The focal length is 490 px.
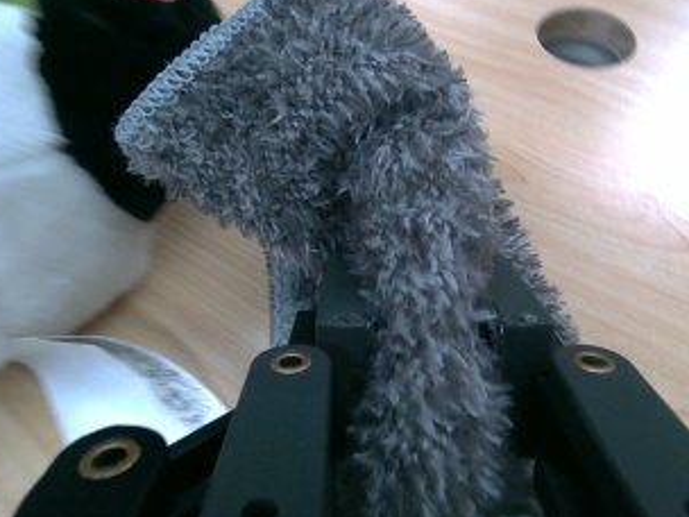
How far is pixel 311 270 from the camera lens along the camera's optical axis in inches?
4.16

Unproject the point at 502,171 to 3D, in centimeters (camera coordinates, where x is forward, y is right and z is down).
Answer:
(20.4, 6.7, -3.7)

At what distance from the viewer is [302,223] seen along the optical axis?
10.3cm

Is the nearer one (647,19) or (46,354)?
(46,354)

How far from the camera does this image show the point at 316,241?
104 mm

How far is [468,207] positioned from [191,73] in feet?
0.199

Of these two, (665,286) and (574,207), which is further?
(574,207)

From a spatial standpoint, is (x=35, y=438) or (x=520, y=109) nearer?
(x=35, y=438)

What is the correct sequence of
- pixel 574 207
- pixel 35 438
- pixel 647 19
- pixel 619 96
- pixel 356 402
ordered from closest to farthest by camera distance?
pixel 356 402 → pixel 35 438 → pixel 574 207 → pixel 619 96 → pixel 647 19

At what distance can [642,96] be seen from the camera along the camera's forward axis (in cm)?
22.1

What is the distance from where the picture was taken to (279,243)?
0.107 metres

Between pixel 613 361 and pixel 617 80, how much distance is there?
0.209 metres

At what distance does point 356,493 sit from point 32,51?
133 millimetres

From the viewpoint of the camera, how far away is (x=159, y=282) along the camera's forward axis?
0.190 meters

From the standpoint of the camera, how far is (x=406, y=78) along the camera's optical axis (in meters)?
0.093

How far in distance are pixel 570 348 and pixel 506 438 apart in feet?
0.055

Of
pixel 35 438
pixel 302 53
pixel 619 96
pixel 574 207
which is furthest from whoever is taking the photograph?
pixel 619 96

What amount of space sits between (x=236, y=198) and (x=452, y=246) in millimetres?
46

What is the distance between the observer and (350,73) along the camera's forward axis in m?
0.095

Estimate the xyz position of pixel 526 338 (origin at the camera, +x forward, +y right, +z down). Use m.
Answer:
(0.074, 0.028, 0.012)

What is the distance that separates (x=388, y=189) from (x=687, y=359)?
5.37 inches

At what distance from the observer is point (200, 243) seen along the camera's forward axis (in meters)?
0.197

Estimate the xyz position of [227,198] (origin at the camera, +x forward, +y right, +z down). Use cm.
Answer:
(10.3, -2.4, -1.2)
